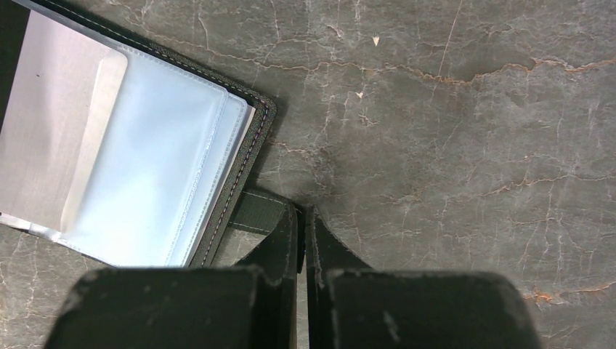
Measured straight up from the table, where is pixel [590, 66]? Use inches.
Its height is 0.0 inches.
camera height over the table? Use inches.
The camera is at 5.7 inches.
